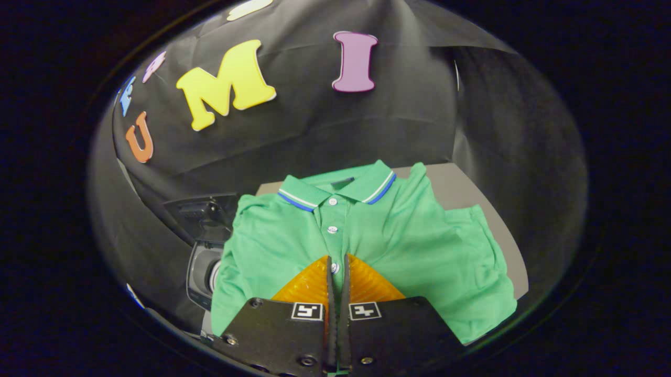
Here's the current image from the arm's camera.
1. Please report the distance between the lens and the spot at pixel (216, 120).
0.422 m.
2. Please report the distance between the lens and the spot at pixel (381, 247).
0.140 m.
3. Please report the distance between the lens and the spot at pixel (397, 157).
0.639 m.
4. Please report the distance between the lens and the spot at pixel (441, 244).
0.123 m.
5. Please report the distance between the lens and the spot at pixel (471, 135).
0.413 m.
6. Please report the distance between the lens and the spot at pixel (285, 256).
0.145 m.
7. the depth at the spot at pixel (455, 157)?
0.536 m.
